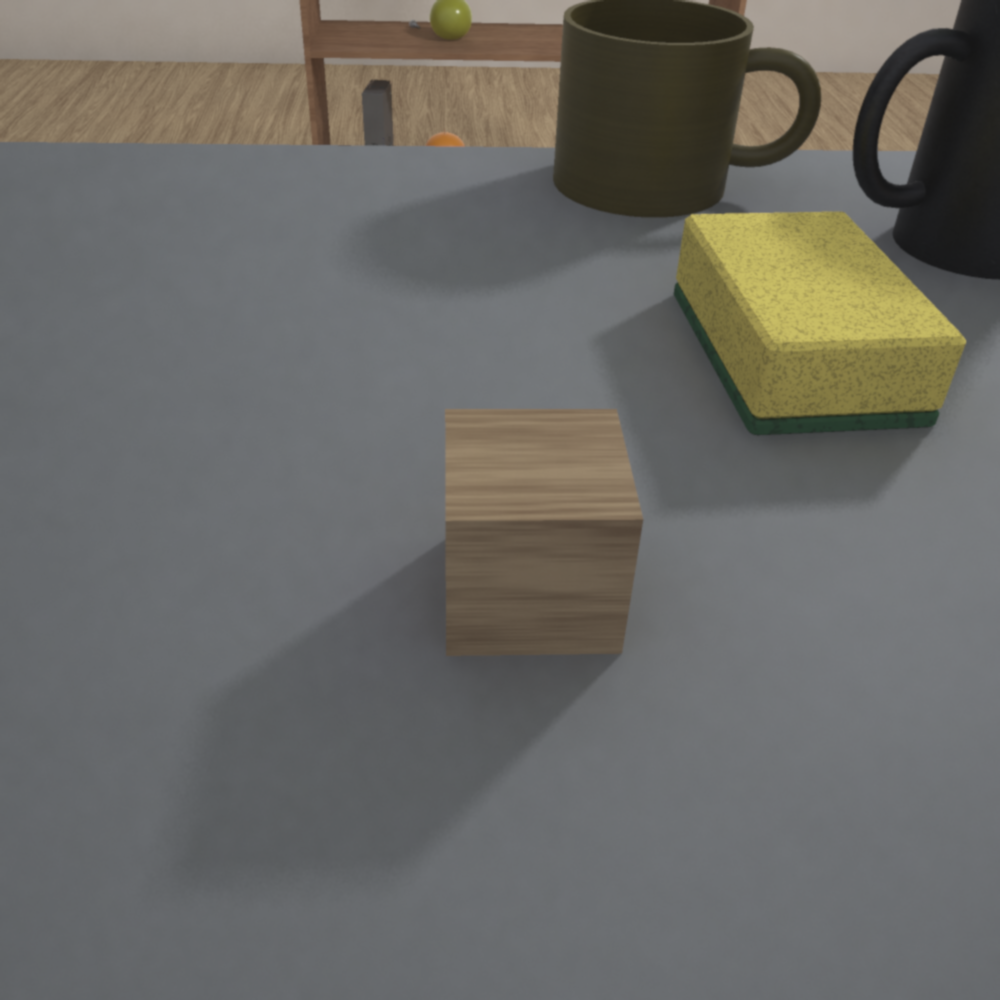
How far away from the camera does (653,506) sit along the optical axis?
0.972 feet

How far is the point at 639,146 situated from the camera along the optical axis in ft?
1.452

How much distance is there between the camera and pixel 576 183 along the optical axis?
46.9cm

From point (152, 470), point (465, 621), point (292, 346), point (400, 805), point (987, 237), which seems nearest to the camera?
point (400, 805)

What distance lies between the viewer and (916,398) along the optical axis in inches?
12.75

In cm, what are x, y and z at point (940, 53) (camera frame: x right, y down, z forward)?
(17.3, -17.5, 38.7)

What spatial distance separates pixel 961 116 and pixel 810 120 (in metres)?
0.077

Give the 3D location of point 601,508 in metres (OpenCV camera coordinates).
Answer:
(0.023, 0.002, 0.224)

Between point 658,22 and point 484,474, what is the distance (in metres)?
0.351

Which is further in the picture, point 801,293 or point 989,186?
point 989,186

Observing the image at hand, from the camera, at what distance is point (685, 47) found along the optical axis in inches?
16.38

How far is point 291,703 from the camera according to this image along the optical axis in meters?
0.235

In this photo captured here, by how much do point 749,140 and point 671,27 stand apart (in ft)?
8.584

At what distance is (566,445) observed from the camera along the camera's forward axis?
243 millimetres

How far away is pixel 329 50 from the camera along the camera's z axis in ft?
5.696

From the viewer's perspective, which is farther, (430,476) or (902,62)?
(902,62)

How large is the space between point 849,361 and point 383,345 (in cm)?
16.3
